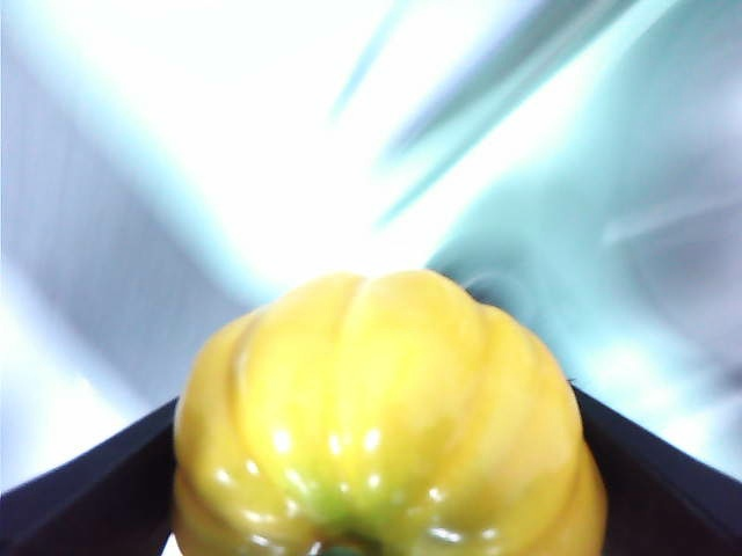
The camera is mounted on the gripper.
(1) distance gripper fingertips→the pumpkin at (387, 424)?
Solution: approx. 1.7 in
